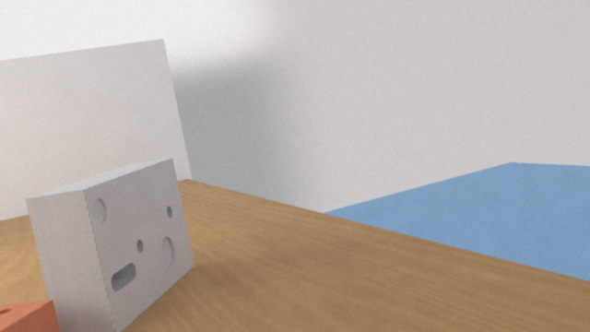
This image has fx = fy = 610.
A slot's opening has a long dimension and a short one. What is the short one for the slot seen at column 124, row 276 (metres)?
0.015
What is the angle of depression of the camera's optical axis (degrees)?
7
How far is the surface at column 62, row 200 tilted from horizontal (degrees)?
90
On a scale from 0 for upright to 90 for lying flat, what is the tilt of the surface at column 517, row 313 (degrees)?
90
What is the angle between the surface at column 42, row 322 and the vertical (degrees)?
0
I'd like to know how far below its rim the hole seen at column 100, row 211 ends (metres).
0.003
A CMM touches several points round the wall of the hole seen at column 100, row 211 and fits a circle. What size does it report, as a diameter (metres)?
0.021
